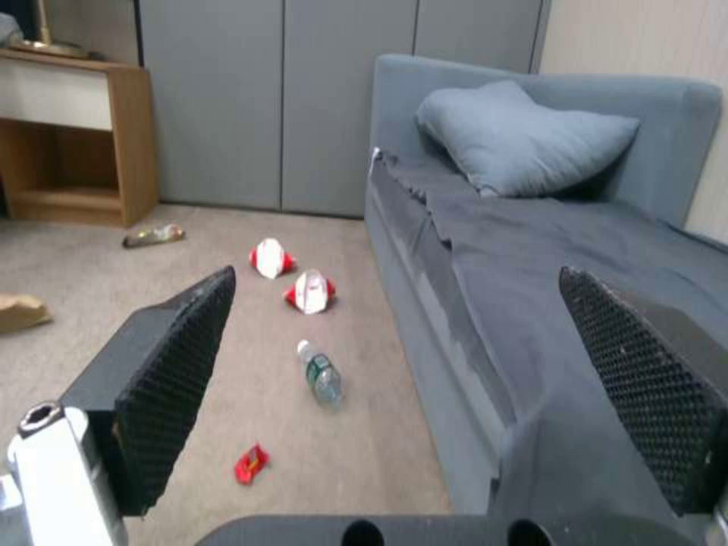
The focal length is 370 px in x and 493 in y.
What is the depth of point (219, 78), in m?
1.527
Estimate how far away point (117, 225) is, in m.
1.385
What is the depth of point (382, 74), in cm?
144.9
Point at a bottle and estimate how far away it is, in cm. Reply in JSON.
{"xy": [322, 376], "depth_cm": 73.1}
